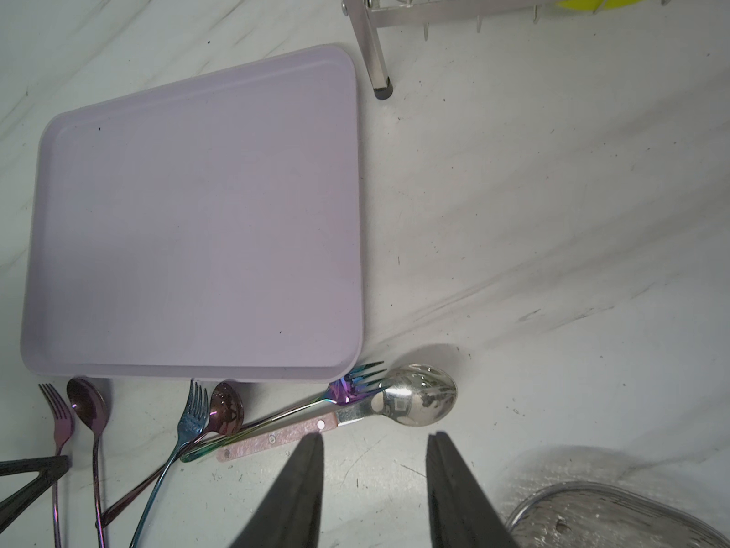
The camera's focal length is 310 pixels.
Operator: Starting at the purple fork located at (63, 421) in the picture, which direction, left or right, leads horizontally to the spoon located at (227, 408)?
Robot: Right.
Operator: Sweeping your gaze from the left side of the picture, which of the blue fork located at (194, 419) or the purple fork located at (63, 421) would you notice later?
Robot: The blue fork.
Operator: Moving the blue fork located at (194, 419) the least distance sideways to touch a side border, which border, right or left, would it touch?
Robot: Left.
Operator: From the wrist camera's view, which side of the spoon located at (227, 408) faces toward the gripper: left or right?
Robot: Right.
